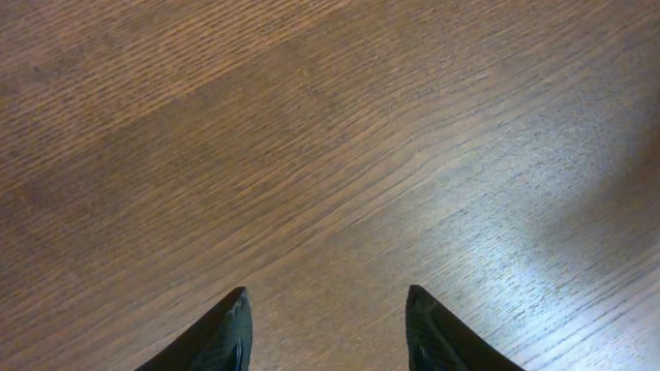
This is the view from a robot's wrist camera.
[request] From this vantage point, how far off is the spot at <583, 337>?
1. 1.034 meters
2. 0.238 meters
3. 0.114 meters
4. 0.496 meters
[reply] 2
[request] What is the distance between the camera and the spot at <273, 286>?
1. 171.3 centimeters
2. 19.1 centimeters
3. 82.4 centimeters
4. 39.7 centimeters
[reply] 2
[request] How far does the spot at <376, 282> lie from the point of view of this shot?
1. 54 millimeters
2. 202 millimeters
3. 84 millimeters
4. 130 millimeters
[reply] 2
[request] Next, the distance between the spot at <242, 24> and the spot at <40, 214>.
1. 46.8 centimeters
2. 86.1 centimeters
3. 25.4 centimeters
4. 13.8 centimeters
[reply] 4
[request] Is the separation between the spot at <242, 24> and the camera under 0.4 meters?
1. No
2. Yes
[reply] 2
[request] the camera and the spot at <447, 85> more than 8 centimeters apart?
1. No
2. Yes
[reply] 2
